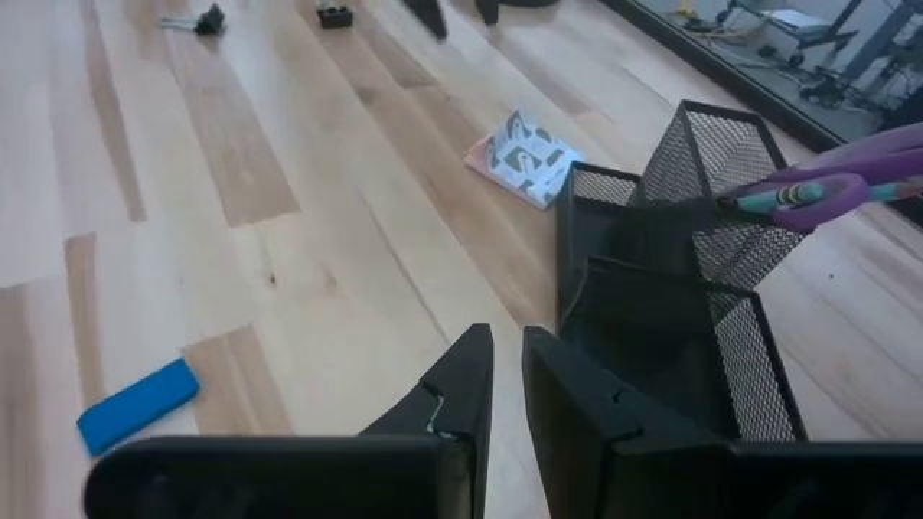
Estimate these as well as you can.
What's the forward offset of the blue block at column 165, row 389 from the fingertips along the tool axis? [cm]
9.3 cm
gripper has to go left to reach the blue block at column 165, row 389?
yep
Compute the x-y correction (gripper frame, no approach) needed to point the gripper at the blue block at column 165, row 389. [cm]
15.6 cm left and 8.1 cm down
